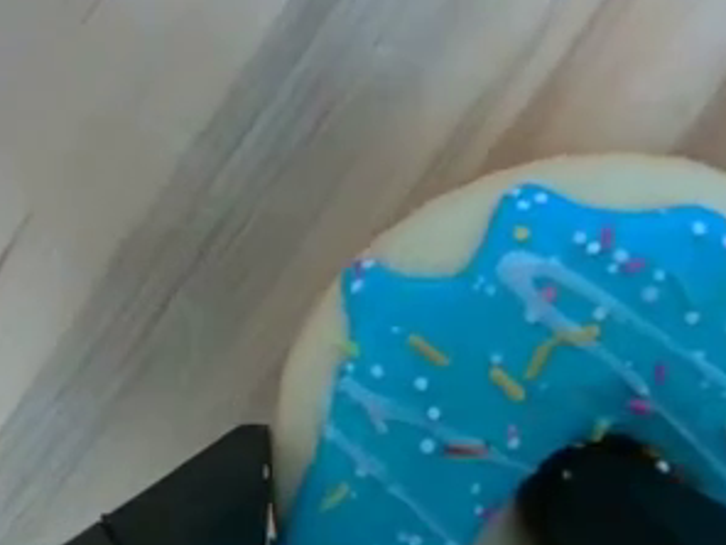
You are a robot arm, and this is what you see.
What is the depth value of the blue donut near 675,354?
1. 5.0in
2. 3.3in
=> 2. 3.3in
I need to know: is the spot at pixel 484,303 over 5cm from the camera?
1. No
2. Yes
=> 2. Yes
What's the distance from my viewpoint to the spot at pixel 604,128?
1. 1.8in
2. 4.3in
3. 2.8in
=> 2. 4.3in
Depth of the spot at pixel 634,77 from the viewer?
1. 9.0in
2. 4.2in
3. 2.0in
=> 2. 4.2in
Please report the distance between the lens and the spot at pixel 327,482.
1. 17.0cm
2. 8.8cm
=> 2. 8.8cm
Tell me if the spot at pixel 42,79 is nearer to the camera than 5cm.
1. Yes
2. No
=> 2. No
